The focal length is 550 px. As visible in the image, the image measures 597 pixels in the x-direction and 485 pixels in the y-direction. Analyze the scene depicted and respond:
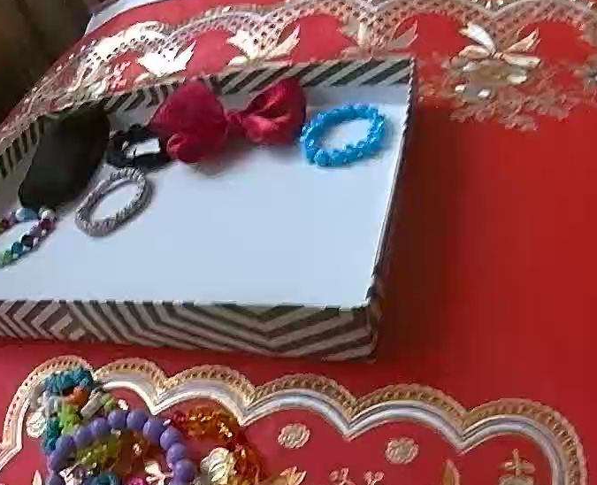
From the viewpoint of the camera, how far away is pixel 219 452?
8.33 inches

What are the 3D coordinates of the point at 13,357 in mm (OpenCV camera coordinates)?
(-169, 60, 287)

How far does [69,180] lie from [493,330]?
0.999ft

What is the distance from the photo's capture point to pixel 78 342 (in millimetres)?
281

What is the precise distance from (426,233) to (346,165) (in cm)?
7.9

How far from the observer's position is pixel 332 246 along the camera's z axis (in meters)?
0.286

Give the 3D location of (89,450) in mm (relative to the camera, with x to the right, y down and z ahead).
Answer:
(-91, 86, 209)

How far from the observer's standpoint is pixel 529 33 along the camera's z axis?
0.434 meters

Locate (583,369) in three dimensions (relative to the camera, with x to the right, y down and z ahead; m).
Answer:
(0.121, 0.047, 0.204)

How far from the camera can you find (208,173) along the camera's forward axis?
0.364m

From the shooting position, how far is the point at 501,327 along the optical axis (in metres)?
0.229

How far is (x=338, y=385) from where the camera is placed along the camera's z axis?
8.85 inches

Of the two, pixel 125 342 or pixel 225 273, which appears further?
pixel 225 273

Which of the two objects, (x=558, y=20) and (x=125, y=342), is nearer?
(x=125, y=342)

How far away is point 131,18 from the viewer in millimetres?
598

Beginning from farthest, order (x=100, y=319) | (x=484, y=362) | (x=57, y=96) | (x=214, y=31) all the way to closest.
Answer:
(x=57, y=96) → (x=214, y=31) → (x=100, y=319) → (x=484, y=362)

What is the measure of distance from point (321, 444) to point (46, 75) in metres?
0.616

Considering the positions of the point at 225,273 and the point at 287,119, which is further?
the point at 287,119

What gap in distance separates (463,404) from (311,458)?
66mm

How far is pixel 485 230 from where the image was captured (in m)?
0.275

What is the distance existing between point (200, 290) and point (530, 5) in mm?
398

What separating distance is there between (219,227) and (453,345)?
155mm

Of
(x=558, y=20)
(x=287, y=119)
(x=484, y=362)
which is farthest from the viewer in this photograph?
(x=558, y=20)
